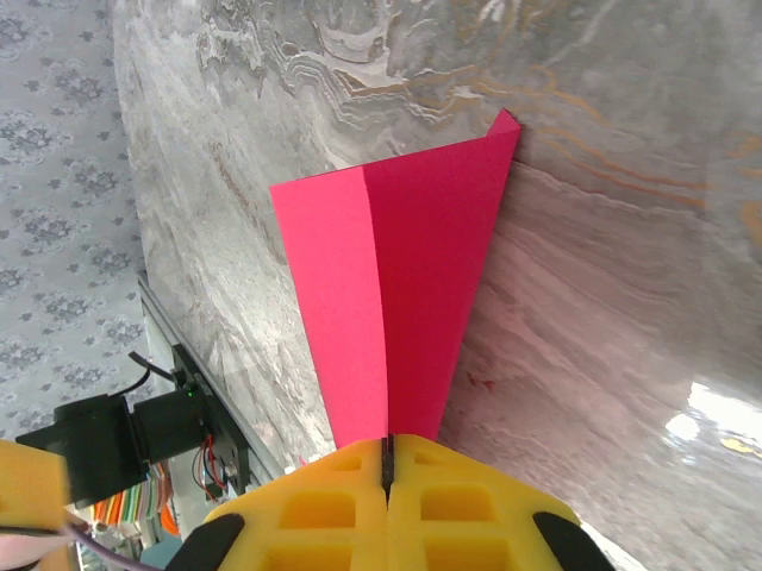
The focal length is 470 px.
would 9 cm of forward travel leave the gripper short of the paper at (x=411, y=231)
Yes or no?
No
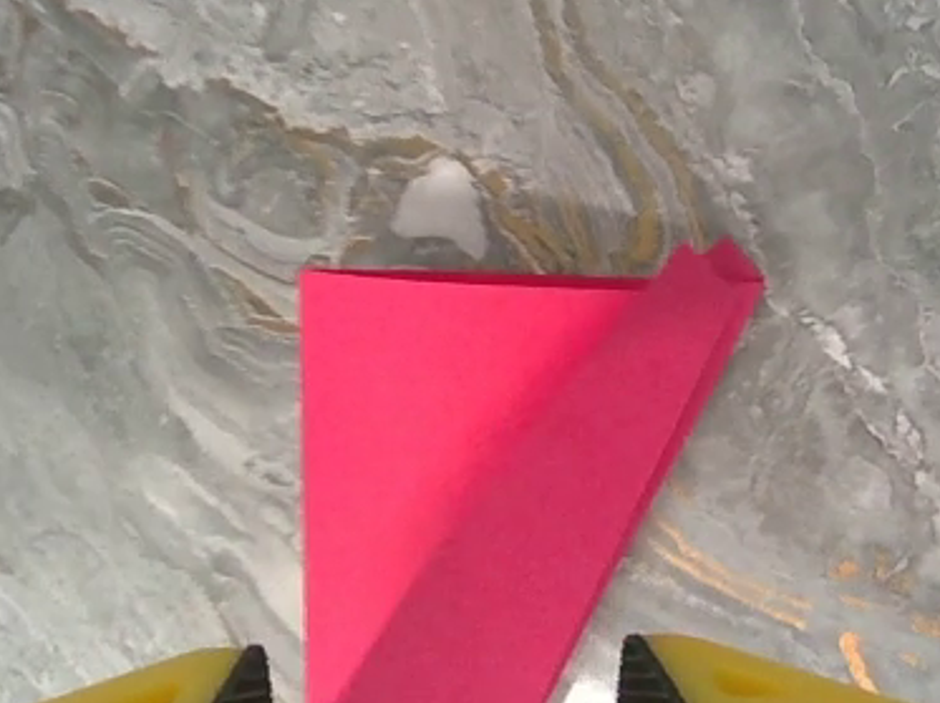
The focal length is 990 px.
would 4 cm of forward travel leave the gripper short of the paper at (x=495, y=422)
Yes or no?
Yes
